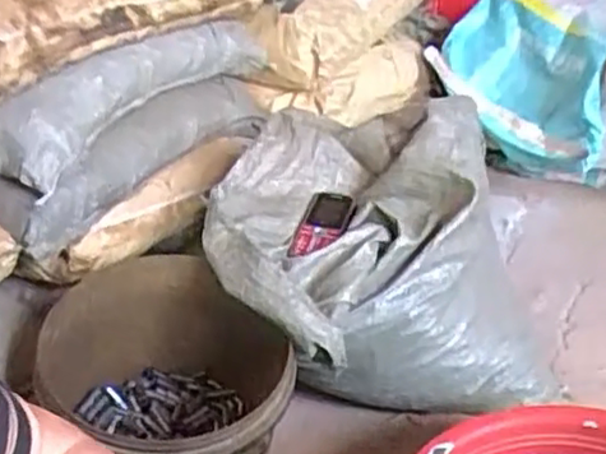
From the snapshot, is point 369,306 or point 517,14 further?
point 517,14

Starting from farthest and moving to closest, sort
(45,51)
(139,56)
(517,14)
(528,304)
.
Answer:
(517,14) > (528,304) > (139,56) > (45,51)

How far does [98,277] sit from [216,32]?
0.401m

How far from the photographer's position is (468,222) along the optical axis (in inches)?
36.56

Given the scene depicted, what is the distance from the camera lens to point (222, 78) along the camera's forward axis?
1.179m

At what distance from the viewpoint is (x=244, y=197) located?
99.6cm

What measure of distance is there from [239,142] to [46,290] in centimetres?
38.8

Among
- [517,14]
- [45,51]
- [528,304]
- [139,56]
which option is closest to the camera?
[45,51]

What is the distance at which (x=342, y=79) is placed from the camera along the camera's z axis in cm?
133.1

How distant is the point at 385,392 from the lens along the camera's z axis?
3.211ft

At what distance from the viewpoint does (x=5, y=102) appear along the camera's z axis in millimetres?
880

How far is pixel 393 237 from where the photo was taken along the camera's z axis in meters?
0.894

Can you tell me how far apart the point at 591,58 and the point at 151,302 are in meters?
0.893

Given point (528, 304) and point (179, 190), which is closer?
point (179, 190)

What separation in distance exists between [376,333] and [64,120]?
43.1cm

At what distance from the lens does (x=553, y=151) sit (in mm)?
1378

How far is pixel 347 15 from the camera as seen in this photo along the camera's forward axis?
1.272 meters

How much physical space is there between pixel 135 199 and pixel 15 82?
0.705 ft

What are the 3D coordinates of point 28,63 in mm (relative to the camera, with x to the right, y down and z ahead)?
(-298, -178, 848)

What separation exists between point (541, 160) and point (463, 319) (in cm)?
56.9

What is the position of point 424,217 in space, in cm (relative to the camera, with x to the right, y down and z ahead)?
(14.9, -1.2, 97.7)

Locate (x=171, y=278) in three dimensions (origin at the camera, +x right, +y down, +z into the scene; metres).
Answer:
(-0.154, 0.061, 0.921)

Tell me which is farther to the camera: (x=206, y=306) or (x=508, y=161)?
(x=508, y=161)
